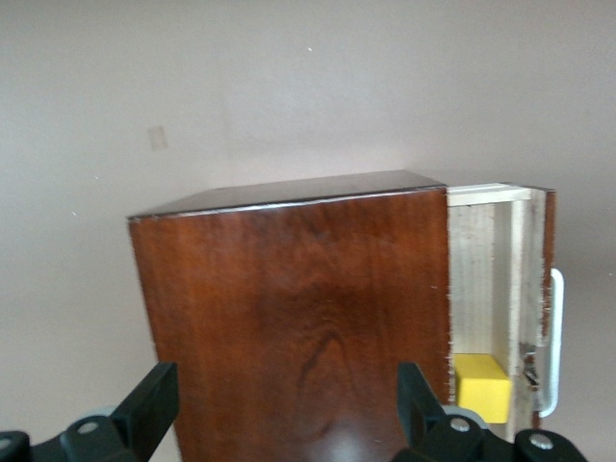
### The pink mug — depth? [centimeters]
No pink mug in view

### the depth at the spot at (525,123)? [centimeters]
46.2

